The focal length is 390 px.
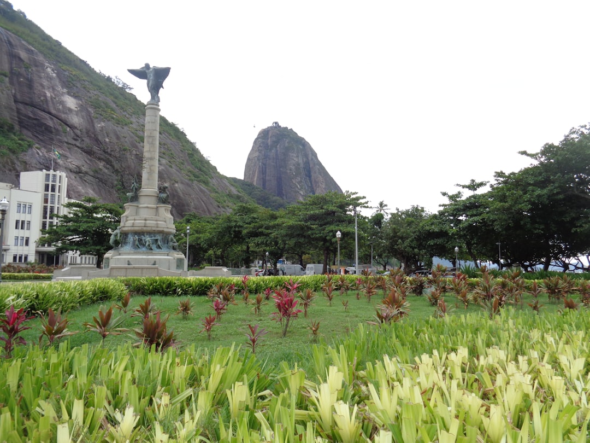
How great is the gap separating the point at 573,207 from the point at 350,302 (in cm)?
1137

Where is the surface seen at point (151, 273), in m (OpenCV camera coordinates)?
(-6.80, 2.44, 18.34)

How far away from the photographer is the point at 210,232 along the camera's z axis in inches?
1582

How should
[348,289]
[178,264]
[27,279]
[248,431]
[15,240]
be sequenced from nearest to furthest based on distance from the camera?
[248,431] → [348,289] → [178,264] → [27,279] → [15,240]

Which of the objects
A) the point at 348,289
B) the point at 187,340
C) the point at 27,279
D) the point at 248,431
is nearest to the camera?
the point at 248,431

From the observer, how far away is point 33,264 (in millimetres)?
42344

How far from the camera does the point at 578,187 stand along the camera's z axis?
1622 centimetres

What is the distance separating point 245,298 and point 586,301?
29.7 feet

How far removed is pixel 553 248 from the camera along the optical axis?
22312 mm

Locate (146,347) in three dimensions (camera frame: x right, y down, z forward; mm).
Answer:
(-1388, 1173, 3633)

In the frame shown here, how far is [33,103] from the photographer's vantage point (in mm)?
69625

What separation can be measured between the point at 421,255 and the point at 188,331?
38.3m

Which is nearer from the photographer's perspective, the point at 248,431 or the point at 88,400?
the point at 248,431

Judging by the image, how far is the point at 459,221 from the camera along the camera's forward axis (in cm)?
2662

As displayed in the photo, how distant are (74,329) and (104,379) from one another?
6.39 meters

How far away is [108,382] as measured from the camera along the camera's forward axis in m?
2.25

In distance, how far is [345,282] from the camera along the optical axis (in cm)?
1477

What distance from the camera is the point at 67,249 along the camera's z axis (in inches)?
1344

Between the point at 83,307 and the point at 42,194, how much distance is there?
182 feet

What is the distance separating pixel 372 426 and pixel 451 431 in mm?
507

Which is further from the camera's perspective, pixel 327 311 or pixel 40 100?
pixel 40 100

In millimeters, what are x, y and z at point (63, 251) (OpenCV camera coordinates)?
(-21083, 2713, 35375)

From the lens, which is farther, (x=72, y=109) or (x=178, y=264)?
(x=72, y=109)
